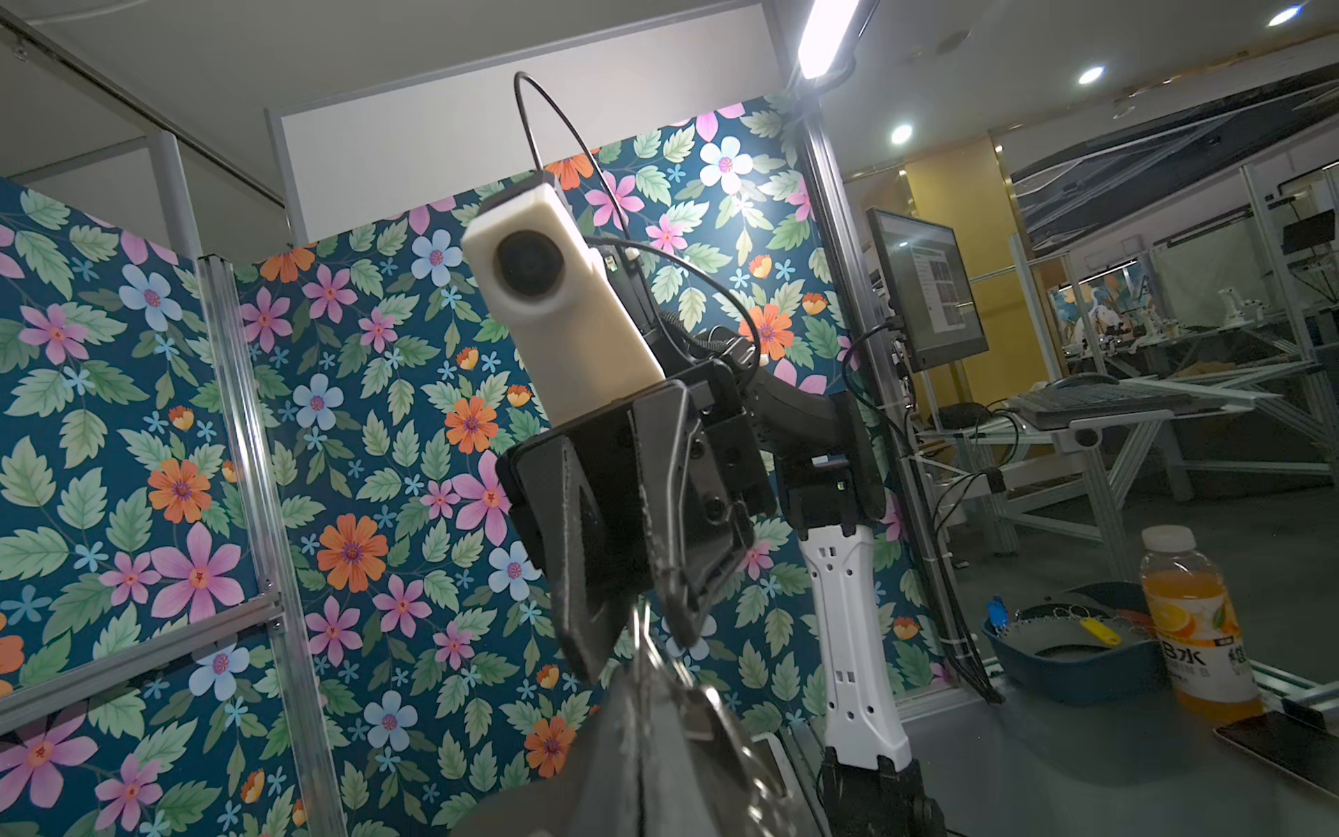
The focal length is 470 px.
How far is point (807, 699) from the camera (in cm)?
73.9
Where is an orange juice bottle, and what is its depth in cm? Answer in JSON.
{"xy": [1183, 579], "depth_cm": 53.0}
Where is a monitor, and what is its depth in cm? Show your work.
Location: (923, 268)
Opposite edges: (906, 217), (949, 361)
Size in the image = √((949 − 906)² + (361 − 217)²) = 150 px
Real size ≈ 20.0 cm
Depth = focal length × real size ÷ size in the image = 470 × 20.0 ÷ 150 = 62.7 cm
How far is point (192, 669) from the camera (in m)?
0.62
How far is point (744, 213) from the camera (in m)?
0.77
